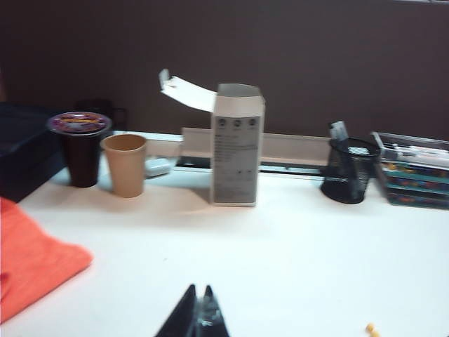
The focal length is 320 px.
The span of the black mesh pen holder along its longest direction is 12.7 centimeters.
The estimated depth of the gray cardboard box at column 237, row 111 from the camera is 47.4 centimeters.
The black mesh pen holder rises 9.5 centimeters from the table.
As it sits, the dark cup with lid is 12.4 centimeters tall.
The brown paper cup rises 9.4 centimeters from the table.
